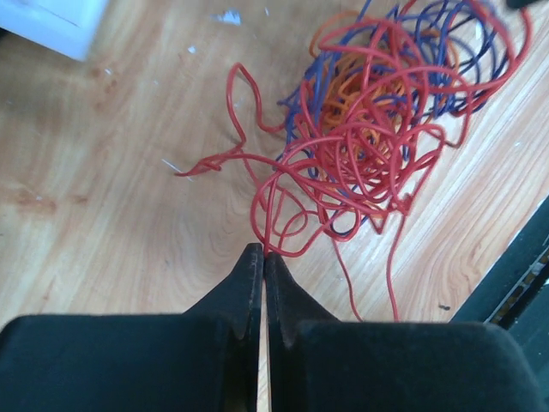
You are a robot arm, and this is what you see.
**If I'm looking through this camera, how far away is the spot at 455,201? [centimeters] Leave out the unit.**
23.8

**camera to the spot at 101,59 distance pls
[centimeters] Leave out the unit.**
21.3

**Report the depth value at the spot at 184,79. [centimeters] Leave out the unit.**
21.7

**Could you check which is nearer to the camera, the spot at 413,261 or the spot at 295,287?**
spot at 295,287

